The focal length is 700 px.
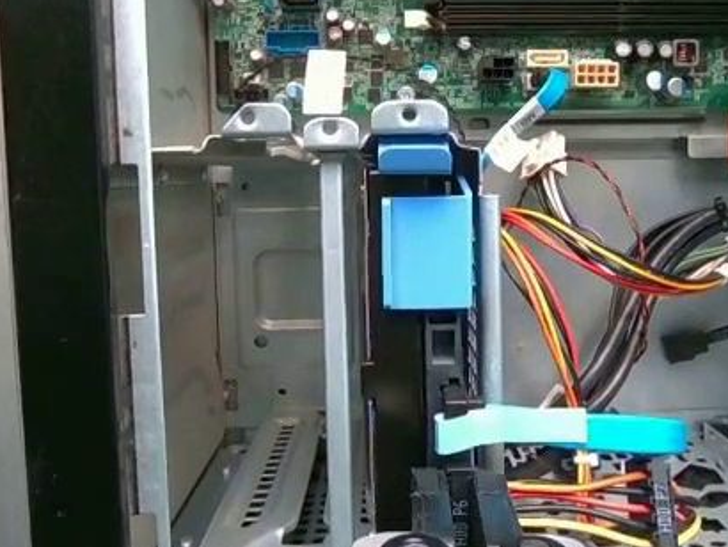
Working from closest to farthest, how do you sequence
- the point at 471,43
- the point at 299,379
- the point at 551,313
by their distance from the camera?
the point at 551,313, the point at 471,43, the point at 299,379

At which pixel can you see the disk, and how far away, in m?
(419, 396), 0.170 m

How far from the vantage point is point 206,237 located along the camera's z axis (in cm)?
30.0

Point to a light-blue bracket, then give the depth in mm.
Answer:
(427, 244), 160 mm

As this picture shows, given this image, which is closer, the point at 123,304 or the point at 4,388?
the point at 123,304

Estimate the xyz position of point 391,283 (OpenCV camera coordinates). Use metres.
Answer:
(0.007, 0.002, 0.161)

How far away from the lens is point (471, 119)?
0.297 meters

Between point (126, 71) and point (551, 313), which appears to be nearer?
point (126, 71)

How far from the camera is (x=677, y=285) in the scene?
24.1cm

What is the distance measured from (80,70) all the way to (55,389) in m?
0.065

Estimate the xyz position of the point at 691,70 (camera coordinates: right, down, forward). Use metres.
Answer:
(0.141, -0.087, 0.286)

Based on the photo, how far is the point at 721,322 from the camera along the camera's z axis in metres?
0.314

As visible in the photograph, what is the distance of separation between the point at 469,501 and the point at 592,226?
0.634 ft

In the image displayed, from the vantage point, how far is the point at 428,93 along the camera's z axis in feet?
0.953

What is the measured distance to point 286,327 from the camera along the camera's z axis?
32.2cm

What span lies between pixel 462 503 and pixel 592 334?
0.190 m

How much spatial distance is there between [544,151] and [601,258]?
6.7cm

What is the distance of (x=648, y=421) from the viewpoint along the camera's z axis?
161 mm

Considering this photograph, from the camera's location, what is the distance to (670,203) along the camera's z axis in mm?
307
